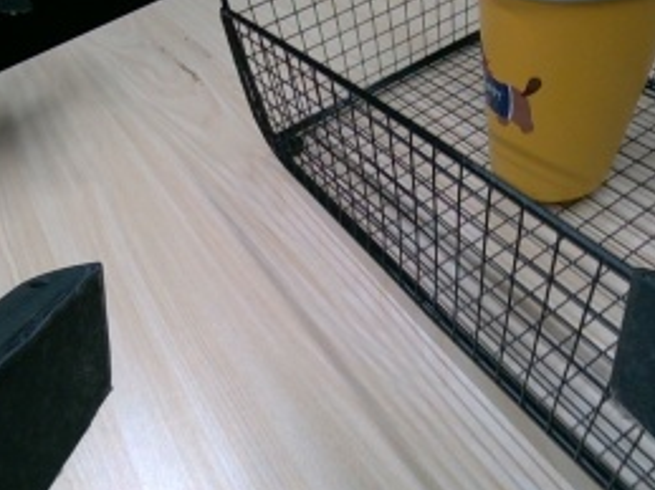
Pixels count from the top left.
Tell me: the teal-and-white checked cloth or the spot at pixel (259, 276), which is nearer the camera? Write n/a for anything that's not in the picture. n/a
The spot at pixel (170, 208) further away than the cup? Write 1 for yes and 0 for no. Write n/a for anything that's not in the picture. 1
